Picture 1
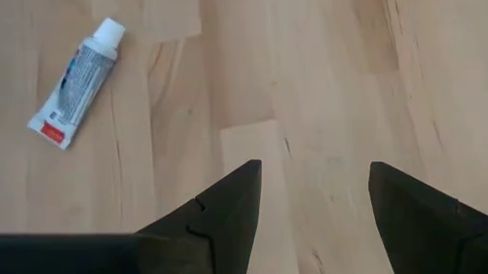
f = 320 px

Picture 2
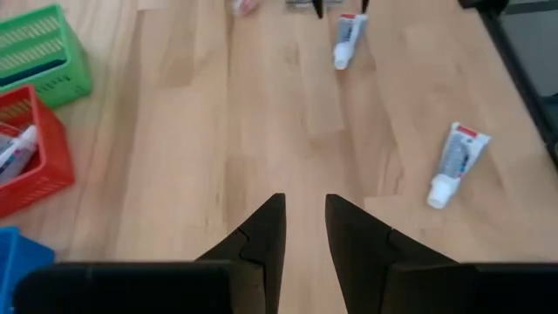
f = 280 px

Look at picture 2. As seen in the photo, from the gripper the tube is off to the right.
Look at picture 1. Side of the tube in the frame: left.
